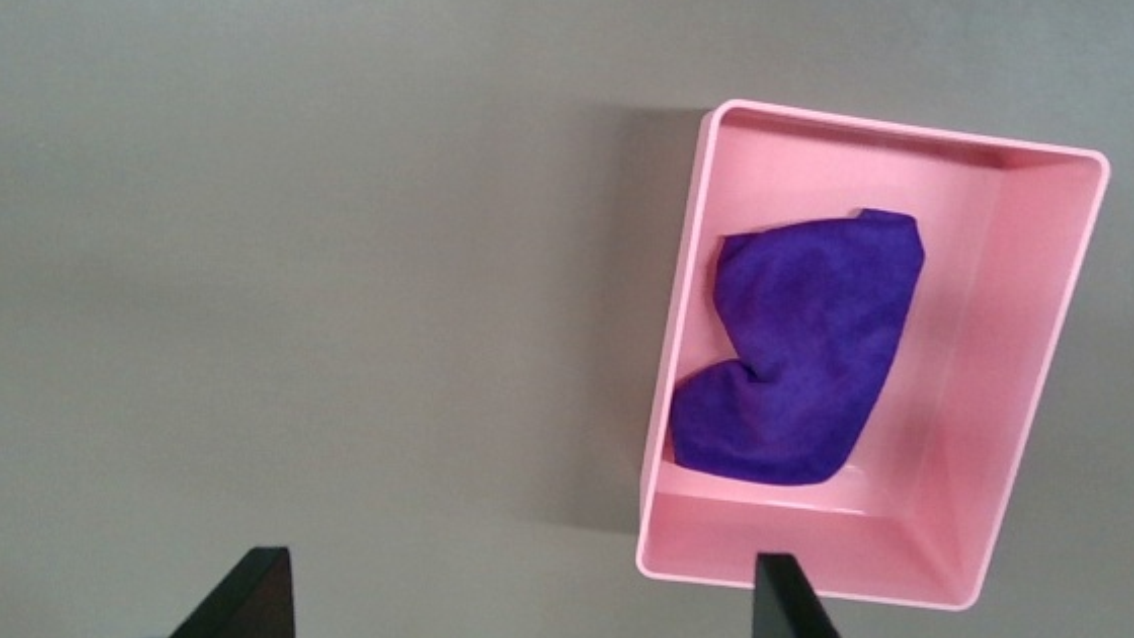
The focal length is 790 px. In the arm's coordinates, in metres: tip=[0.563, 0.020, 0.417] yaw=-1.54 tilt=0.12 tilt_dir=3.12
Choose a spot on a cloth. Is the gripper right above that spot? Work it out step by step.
Cloth: at (808, 343)
Where the gripper would land: (566, 232)
Gap right in the image ≈ 0.171 m
Gap up in the image ≈ -0.075 m
Image right, in the arm's axes = (cos(yaw), sin(yaw)) = (cos(-1.54), sin(-1.54)) = (0.031, -1.000)
Image up, in the arm's axes = (-sin(yaw), cos(yaw)) = (1.000, 0.031)
Move = gap right × image right + gap up × image up = 0.171 × (0.031, -1.000) + (-0.075) × (1.000, 0.031) = (-0.070, -0.173) m
Goal = tip + move = (0.563, 0.020) + (-0.070, -0.173) = (0.493, -0.153) m
Distance to move = √((-0.070)² + (-0.173)²) = 0.187 m
Lined up (within 0.02 m)? 0.187 ≥ 0.02, so no
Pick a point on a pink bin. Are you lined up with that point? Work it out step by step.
Pink bin: at (1037, 385)
Where the gripper would land: (566, 232)
Gap right in the image ≈ 0.300 m
Gap up in the image ≈ -0.086 m
Image right, in the arm's axes = (cos(yaw), sin(yaw)) = (cos(-1.54), sin(-1.54)) = (0.031, -1.000)
Image up, in the arm's axes = (-sin(yaw), cos(yaw)) = (1.000, 0.031)
Move = gap right × image right + gap up × image up = 0.300 × (0.031, -1.000) + (-0.086) × (1.000, 0.031) = (-0.077, -0.303) m
Goal = tip + move = (0.563, 0.020) + (-0.077, -0.303) = (0.486, -0.283) m
Distance to move = √((-0.077)² + (-0.303)²) = 0.313 m
Lined up (within 0.02 m)? 0.313 ≥ 0.02, so no
